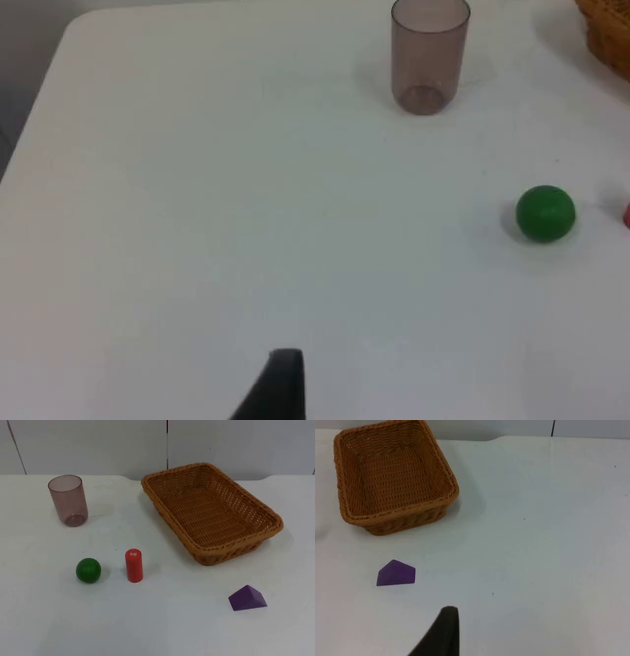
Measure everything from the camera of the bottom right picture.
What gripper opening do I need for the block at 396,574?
About 5.9 cm, judging by the image.
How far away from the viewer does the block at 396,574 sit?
Roughly 47.5 cm.
